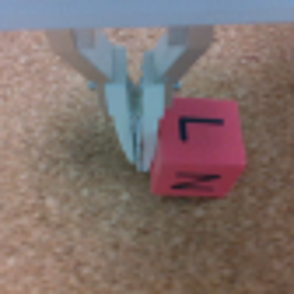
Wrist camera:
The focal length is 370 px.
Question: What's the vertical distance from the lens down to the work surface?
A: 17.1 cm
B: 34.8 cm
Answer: A

